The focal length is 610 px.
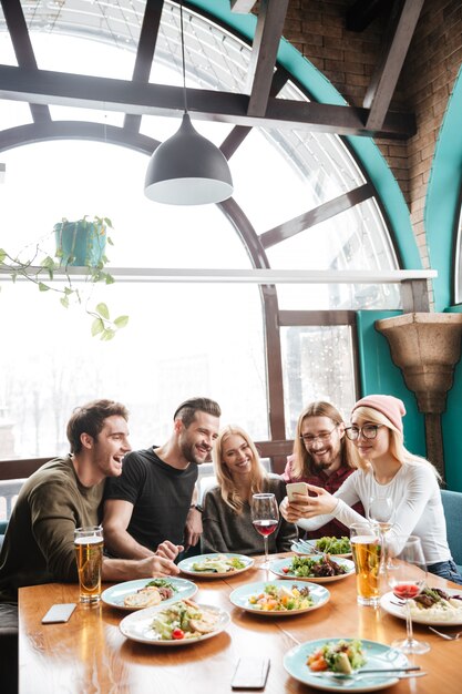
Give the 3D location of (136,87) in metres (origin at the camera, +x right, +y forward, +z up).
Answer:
(-0.50, 3.21, 1.38)

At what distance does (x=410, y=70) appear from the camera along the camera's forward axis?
448 cm

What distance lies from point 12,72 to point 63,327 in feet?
4.69

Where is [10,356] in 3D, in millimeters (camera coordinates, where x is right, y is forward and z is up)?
(-1312, 3602, -56)

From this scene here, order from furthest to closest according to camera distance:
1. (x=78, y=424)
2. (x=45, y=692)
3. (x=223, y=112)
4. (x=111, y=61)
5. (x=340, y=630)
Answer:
(x=111, y=61) → (x=223, y=112) → (x=78, y=424) → (x=340, y=630) → (x=45, y=692)

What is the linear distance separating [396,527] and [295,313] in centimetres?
223

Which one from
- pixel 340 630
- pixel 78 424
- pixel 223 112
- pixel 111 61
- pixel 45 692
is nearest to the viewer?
pixel 45 692

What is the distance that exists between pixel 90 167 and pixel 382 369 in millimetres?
2405

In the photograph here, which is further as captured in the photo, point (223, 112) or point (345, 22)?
point (345, 22)

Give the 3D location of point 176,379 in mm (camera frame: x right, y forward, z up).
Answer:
(-355, 3957, -214)

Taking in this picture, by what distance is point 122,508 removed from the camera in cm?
239

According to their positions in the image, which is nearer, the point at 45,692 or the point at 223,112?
the point at 45,692

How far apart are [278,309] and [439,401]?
127 cm

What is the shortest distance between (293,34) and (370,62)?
650 millimetres

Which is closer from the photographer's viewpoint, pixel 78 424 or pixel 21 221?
pixel 78 424

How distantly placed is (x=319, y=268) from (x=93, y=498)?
8.40ft

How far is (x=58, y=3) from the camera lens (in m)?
3.85

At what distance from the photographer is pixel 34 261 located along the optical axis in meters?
3.47

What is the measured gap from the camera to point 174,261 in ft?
13.1

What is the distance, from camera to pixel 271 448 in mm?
4016

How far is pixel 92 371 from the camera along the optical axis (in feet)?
12.4

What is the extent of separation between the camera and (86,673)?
4.14ft

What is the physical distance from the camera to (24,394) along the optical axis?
3623 millimetres
